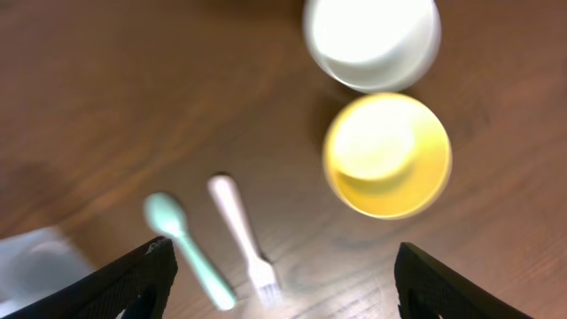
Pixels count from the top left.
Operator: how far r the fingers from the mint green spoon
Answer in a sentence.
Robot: From the fingertips, the distance to the mint green spoon comes to 26.2 centimeters.
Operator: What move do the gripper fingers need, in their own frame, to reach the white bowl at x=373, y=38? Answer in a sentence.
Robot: Relative to the jaws and in their own frame, the white bowl is 9.7 centimeters to the right, 6.1 centimeters up and 26.2 centimeters forward.
